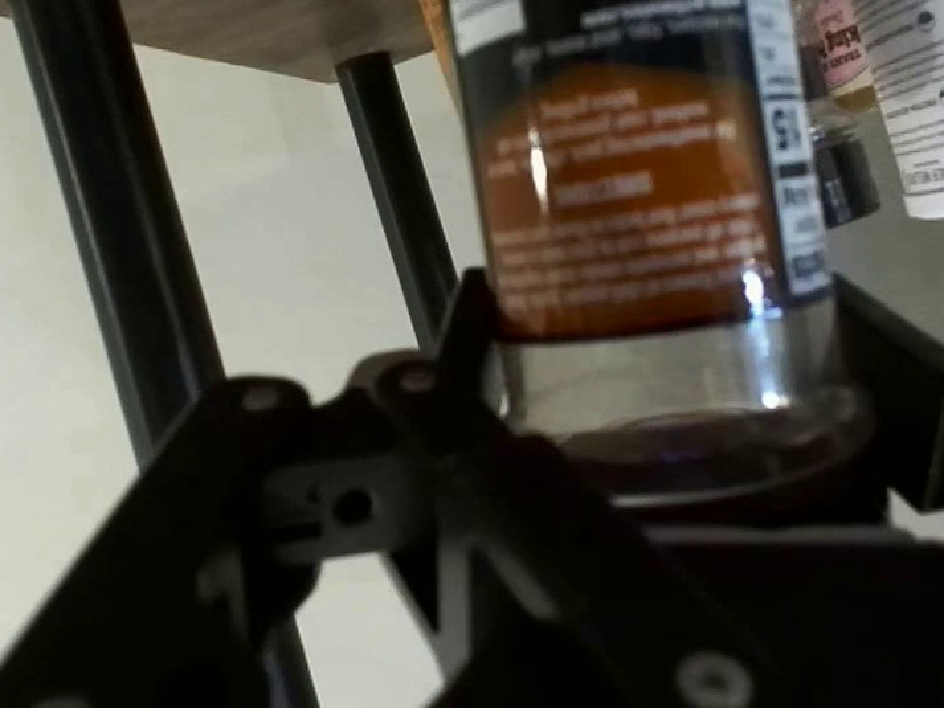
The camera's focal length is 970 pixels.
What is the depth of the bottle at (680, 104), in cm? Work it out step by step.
Actual size ≈ 4.6 cm
Opposite edges: (470, 144), (800, 82)
Apparent size = √((800 - 470)² + (144 - 82)²) = 336 px
Distance = focal length · actual size / apparent size = 970 · 4.6 / 336 = 13.3 cm
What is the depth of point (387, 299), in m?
0.668
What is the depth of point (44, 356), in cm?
72.2
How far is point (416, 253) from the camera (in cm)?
48.7
